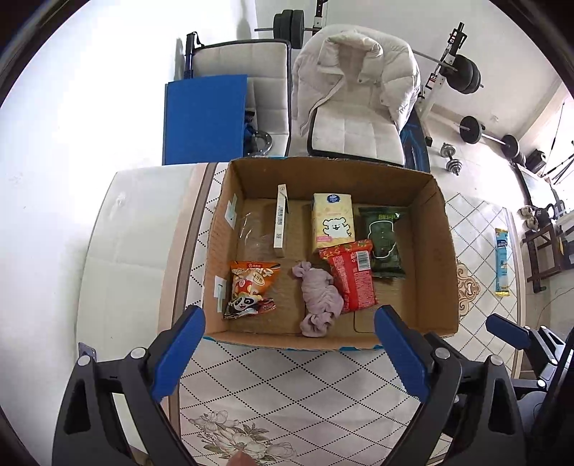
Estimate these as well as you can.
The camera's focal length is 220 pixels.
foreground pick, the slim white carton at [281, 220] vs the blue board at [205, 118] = slim white carton
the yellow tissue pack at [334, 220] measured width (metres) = 0.068
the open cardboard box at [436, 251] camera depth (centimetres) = 29.9
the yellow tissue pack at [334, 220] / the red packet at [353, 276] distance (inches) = 3.7
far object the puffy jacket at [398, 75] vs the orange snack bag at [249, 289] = puffy jacket
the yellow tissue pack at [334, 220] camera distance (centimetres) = 34.3
